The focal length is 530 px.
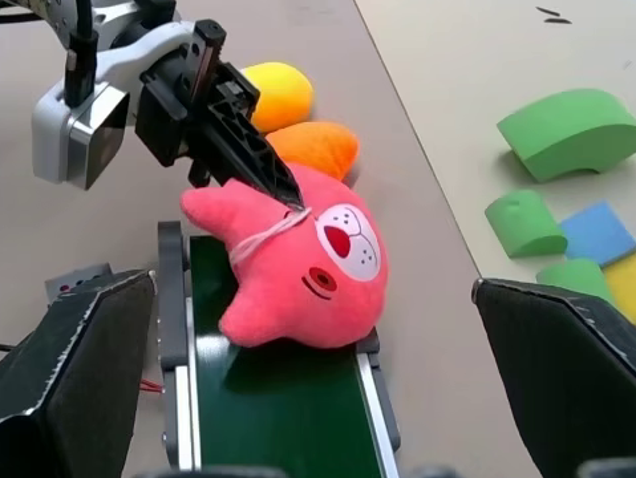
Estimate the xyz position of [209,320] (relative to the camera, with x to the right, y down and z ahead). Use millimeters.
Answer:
(-57, 43, 271)

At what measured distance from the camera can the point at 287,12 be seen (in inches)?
23.57

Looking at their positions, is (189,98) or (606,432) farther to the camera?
(189,98)

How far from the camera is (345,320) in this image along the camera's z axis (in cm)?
26.2

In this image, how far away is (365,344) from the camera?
0.285 meters

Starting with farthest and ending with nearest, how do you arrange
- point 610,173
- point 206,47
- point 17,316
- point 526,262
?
point 610,173 > point 526,262 > point 17,316 > point 206,47

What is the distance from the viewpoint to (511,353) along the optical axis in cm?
9.3

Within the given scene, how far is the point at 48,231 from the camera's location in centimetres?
35.7

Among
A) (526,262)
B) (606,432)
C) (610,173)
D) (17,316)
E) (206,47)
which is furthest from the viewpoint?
(610,173)

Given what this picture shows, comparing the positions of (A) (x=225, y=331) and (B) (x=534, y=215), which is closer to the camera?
(A) (x=225, y=331)

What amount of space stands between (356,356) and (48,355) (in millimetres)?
227

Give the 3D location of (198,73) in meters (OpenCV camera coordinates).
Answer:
(-0.056, -0.077, 0.243)

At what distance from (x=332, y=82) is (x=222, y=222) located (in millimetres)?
321

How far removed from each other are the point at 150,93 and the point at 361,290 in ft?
0.459

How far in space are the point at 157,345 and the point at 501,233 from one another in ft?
0.882

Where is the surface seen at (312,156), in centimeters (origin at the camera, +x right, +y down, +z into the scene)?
(-0.4, -6.1, 38.9)

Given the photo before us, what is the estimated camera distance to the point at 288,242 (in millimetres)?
250

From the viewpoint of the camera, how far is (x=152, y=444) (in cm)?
28.5

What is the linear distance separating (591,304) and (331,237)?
7.43 inches

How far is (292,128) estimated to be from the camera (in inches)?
15.88

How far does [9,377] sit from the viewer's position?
0.058m

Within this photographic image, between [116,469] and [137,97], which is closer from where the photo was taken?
[116,469]
